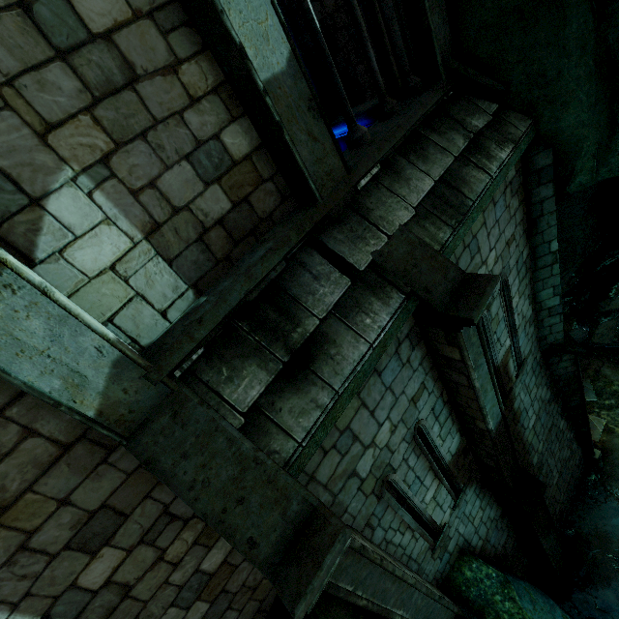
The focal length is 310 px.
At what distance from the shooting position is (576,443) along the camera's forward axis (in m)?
11.5

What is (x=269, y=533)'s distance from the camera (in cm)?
266

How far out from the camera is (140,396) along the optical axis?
9.00 feet

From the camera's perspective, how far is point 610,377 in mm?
14172

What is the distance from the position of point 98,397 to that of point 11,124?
214 cm

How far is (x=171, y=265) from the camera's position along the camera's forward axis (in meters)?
3.12

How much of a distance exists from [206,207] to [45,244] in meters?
1.40

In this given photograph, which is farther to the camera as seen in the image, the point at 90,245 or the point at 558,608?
the point at 558,608

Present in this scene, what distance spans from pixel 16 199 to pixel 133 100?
49.8 inches

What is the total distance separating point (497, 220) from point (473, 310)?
2996 mm

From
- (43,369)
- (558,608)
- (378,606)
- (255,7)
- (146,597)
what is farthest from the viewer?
(558,608)

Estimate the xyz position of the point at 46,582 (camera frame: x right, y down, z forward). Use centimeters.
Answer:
(-246, 256, 289)

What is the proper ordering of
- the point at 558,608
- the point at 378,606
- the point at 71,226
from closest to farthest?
the point at 71,226 → the point at 378,606 → the point at 558,608

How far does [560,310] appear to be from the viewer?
777 cm

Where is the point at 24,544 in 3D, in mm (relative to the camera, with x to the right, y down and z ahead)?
(-2520, 2075, 2738)

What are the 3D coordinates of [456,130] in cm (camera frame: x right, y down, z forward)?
(225, -274, 472)

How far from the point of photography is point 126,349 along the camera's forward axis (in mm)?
2592

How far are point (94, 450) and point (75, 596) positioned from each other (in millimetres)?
1529

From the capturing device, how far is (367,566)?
3492 mm

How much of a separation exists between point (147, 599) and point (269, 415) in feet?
9.16

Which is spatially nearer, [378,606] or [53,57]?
[53,57]

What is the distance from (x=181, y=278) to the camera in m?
3.20

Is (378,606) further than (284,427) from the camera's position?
Yes
